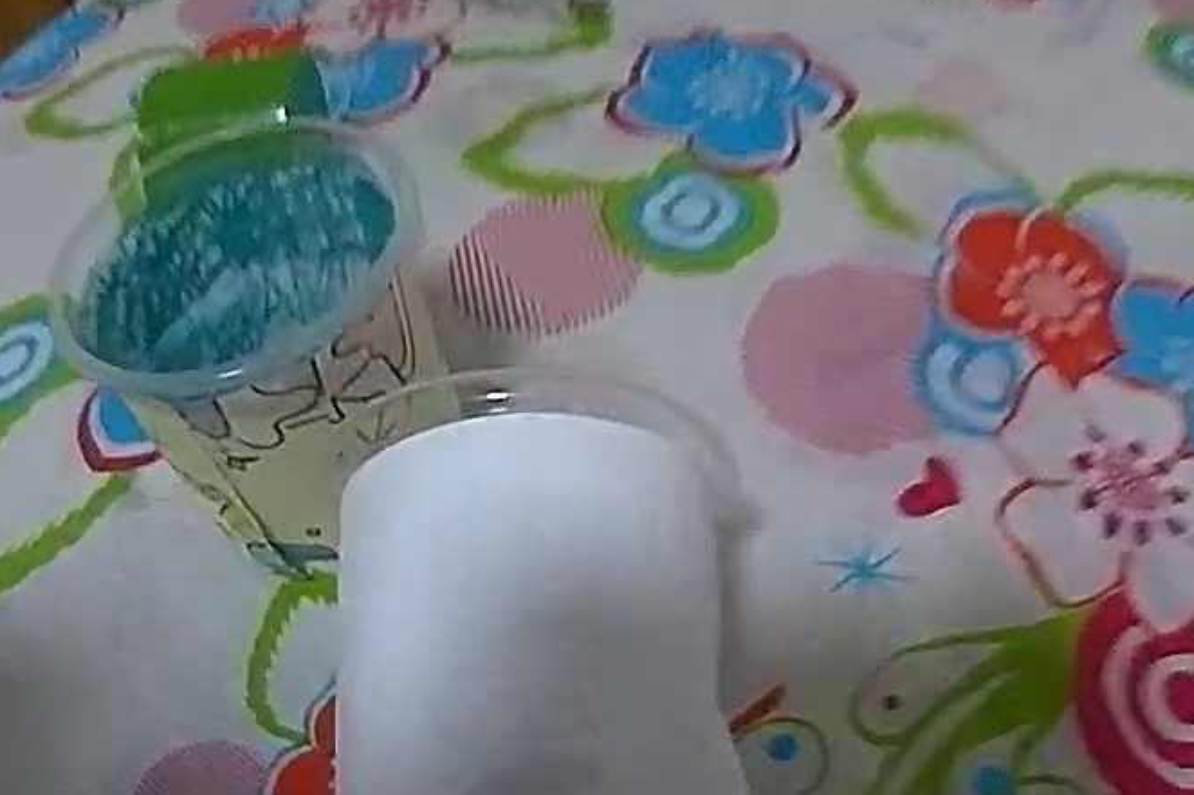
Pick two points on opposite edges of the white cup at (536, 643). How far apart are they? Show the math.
Real size: about 6.0 cm
Endpoints: (343, 643), (727, 643)
Size in pixels = 727 - 343 = 384 px
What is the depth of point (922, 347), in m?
0.267
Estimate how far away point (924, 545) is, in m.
0.232
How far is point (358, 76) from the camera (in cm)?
36.7
